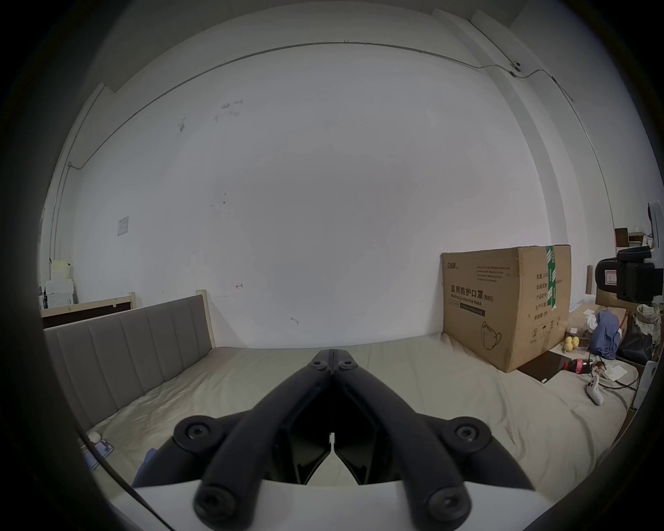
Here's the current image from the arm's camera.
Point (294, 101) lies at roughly 110.7cm from the camera.
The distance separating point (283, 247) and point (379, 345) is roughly 79.3cm.
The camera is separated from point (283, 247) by 111.8cm.
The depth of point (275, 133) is 111.1cm.
